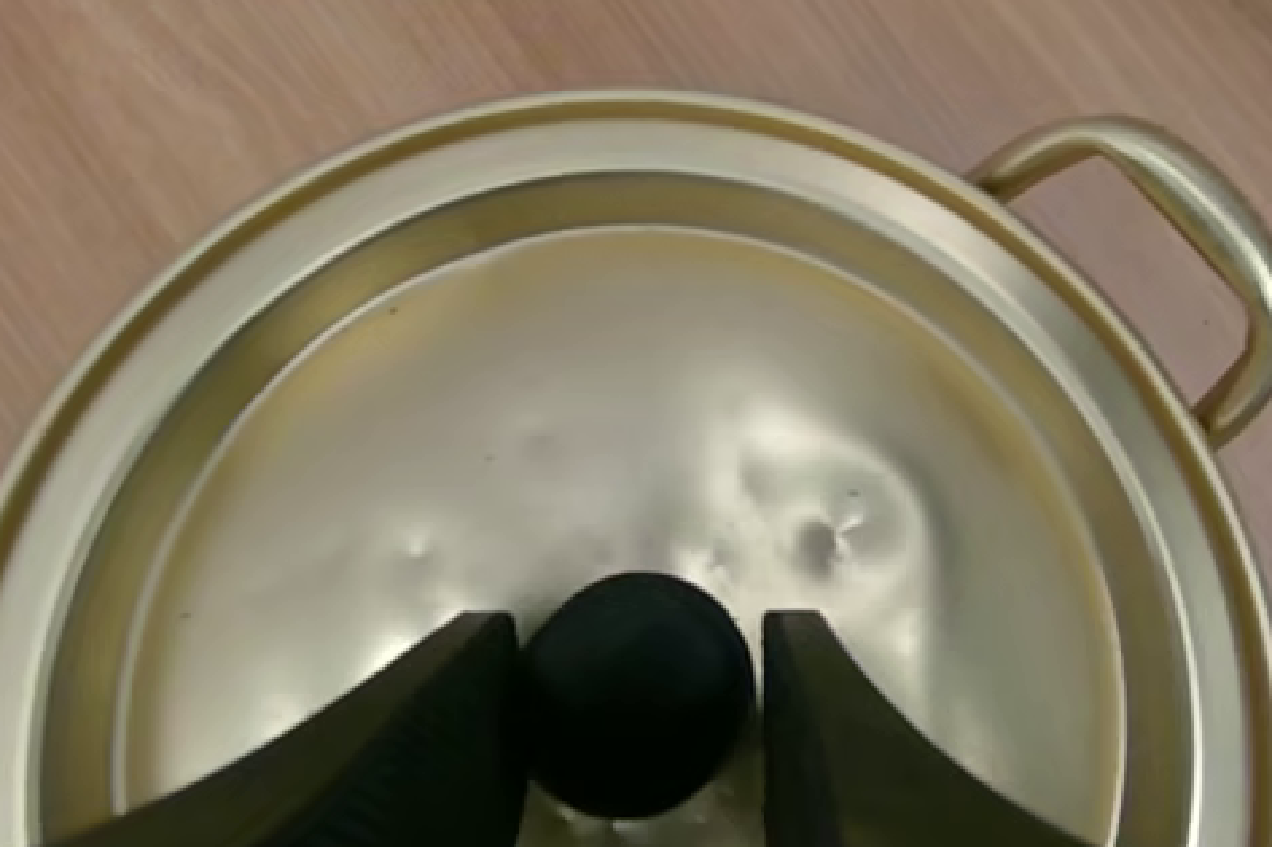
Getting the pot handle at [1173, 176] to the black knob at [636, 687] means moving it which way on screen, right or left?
left
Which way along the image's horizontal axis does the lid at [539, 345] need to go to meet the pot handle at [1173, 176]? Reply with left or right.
right
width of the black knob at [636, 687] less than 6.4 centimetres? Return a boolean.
True
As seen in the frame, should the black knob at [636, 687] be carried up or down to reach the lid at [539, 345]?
up
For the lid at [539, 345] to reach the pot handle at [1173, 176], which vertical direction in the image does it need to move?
up
